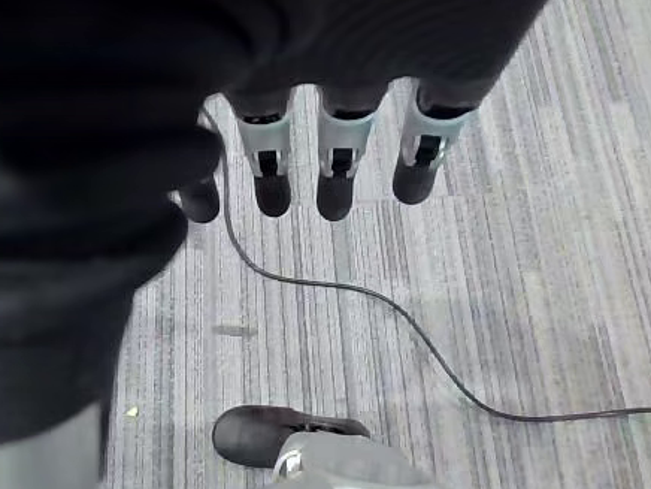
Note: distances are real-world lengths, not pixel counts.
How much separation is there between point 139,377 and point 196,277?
14.7 cm

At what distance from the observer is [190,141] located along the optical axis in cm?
6.5

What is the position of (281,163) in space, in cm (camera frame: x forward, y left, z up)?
(17.1, 1.6, 2.9)

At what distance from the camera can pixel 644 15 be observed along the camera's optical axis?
83.6cm

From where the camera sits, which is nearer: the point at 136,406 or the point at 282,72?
the point at 282,72

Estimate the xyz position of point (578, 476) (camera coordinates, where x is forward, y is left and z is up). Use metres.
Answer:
(0.622, -0.301, -0.280)

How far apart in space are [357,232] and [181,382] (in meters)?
0.311

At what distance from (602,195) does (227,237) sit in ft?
1.751

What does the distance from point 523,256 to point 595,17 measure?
1.421 feet

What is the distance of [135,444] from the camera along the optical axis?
0.571m

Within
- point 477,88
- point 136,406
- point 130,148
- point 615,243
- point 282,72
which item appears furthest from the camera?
point 615,243

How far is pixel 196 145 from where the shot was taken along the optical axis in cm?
6.7

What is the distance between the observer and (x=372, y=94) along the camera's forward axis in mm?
113

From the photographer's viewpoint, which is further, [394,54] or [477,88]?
[477,88]

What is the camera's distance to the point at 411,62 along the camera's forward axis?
0.090 m

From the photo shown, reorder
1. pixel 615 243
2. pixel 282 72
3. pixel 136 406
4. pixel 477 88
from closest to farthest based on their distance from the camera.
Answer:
pixel 282 72 → pixel 477 88 → pixel 136 406 → pixel 615 243

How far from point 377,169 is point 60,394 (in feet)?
2.194

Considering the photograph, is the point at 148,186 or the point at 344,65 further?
the point at 344,65

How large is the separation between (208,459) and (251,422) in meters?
0.079

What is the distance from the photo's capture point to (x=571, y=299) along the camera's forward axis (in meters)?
0.683

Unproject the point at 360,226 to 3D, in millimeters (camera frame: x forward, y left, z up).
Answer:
(680, -47, 24)

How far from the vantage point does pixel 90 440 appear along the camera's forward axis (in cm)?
7.6

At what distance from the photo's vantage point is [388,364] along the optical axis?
629 mm
